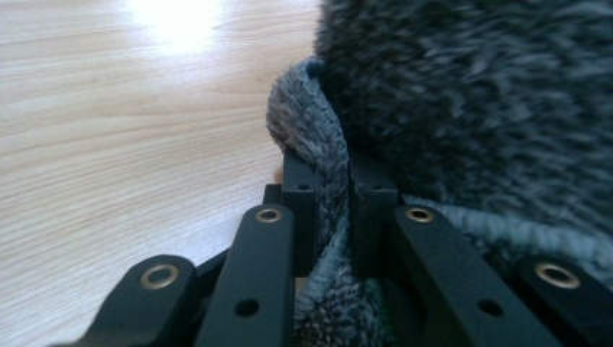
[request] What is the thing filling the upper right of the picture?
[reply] A fuzzy dark grey cloth
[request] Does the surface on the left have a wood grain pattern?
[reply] Yes, it does.
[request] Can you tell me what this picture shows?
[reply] A black robot gripper is pinching the edge of a fuzzy grey cloth over a light wood-grain surface.
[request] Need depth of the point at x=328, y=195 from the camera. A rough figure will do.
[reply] 96 mm
